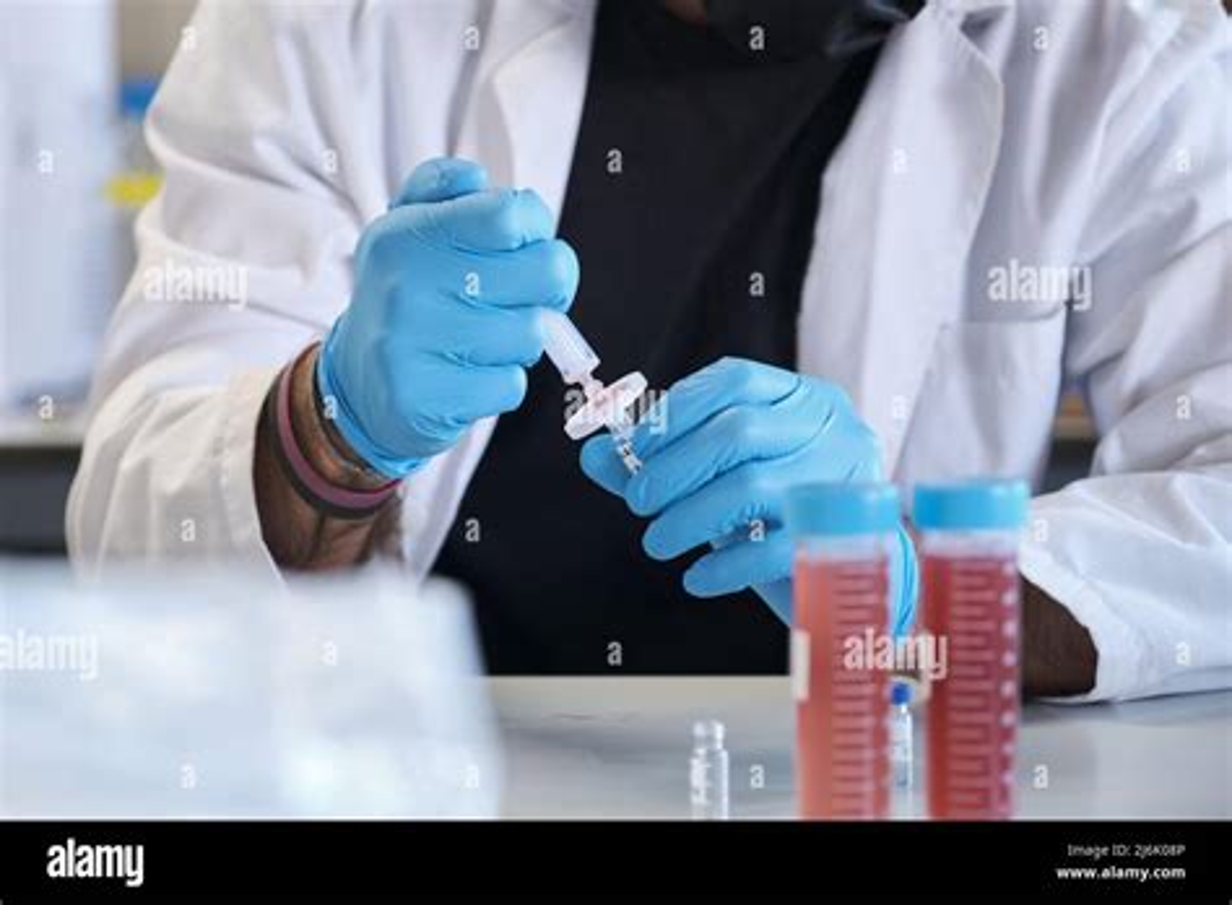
1. The small capped vial on table at [710, 773], length end to end (cm)? Roughly is fine.
approximately 3 centimetres
2. the blue nitrile glove at [742, 474], width
Give it in cm. Roughly is fine.
approximately 9 centimetres
3. Jaw opening for the beaded bracelet at [310, 474] (cm)? Roughly is fine.
approximately 1 centimetre
4. Tell me how long the vial cap at [970, 505] is, end to end. Give it in cm. Roughly is fine.
approximately 3 centimetres
